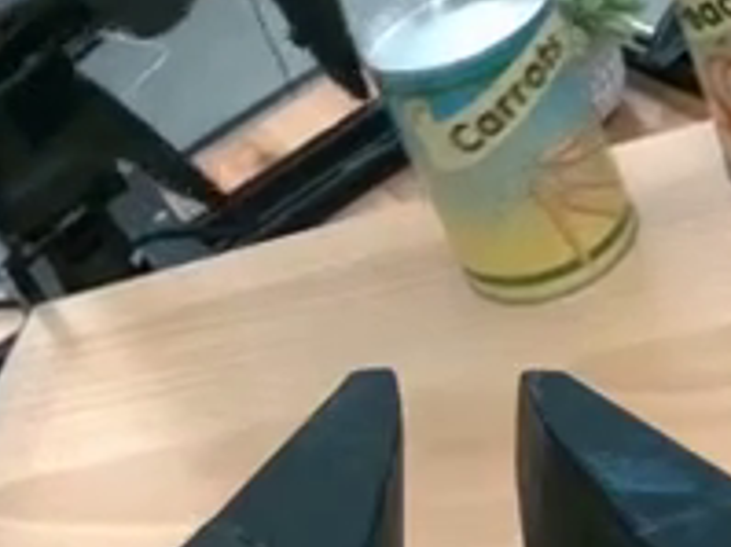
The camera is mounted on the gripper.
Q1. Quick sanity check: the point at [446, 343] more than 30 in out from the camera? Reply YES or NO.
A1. NO

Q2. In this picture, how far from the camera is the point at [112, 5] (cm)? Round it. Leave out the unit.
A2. 33

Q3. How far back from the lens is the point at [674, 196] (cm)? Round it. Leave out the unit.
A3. 43

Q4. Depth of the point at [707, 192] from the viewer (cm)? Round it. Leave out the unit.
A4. 42

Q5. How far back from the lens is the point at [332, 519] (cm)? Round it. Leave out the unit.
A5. 8

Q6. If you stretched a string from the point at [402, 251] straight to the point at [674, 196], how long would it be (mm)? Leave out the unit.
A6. 108

